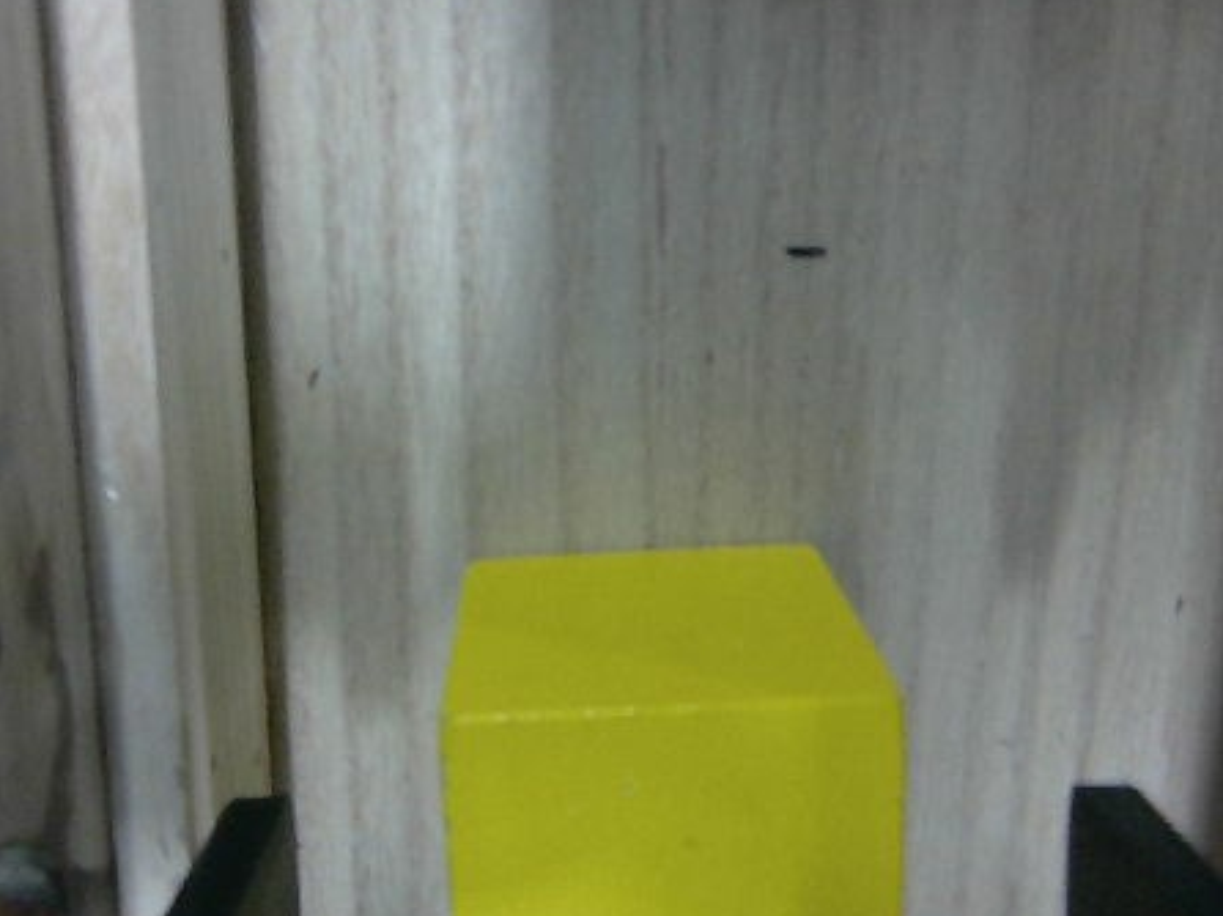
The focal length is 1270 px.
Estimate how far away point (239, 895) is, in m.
0.124
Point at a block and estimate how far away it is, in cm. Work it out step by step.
Position in the image: (675, 785)
Opposite edges: (445, 781), (906, 781)
Span in the image = 906 - 445 = 461 px
Real span ~ 4.9 cm
Distance = focal length * real span / span in the image = 1270 * 4.9 / 461 = 13.5 cm
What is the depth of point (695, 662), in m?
0.143
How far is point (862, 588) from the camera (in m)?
0.182
